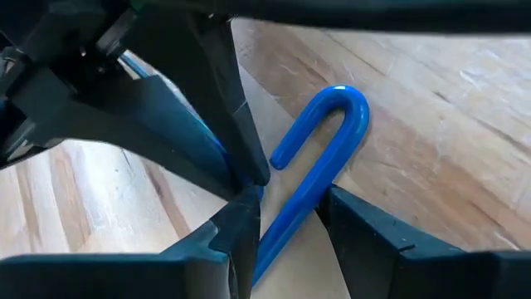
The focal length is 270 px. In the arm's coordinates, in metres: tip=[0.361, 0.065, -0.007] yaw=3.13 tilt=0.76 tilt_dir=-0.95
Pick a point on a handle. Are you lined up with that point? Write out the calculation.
Handle: pixel (311, 195)
Where the gripper would land, going straight down: (298, 196)
Offset right in the image ≈ 0.006 m
Offset up in the image ≈ 0.001 m
Image right, in the arm's axes = (cos(yaw), sin(yaw)) = (cos(3.13), sin(3.13)) = (-1.000, 0.012)
Image up, in the arm's axes = (-sin(yaw), cos(yaw)) = (-0.012, -1.000)
Move = offset right × image right + offset up × image up = 0.006 × (-1.000, 0.012) + 0.001 × (-0.012, -1.000) = (-0.006, -0.001) m
Target = tip + move = (0.361, 0.065) + (-0.006, -0.001) = (0.355, 0.064) m
Length of the move = √((-0.006)² + (-0.001)²) = 0.006 m
Lined up (within 0.02 m)? 0.006 < 0.02, so yes
